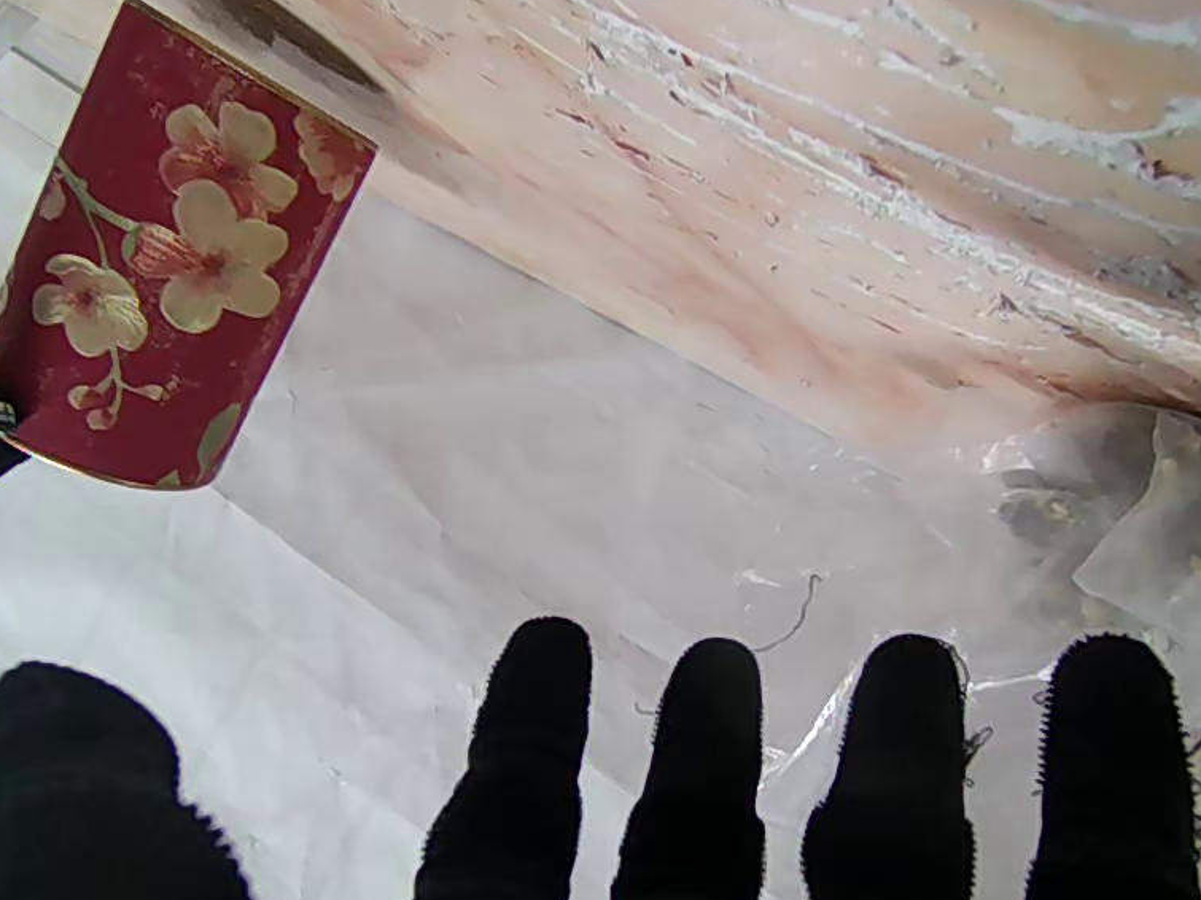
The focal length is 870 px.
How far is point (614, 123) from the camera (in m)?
0.252
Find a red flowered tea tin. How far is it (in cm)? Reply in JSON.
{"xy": [205, 175], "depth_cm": 32.3}
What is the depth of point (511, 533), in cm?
55.3
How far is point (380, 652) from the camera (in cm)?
55.3
